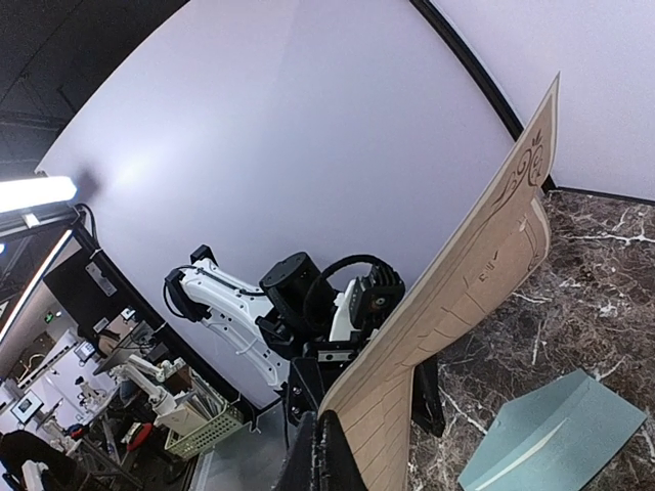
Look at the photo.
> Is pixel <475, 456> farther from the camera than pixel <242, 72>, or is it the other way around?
pixel <242, 72>
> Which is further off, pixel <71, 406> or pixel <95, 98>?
pixel <71, 406>
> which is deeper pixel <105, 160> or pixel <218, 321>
pixel <105, 160>
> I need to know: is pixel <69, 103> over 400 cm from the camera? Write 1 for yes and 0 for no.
0
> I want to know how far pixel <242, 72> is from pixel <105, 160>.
39.1 cm
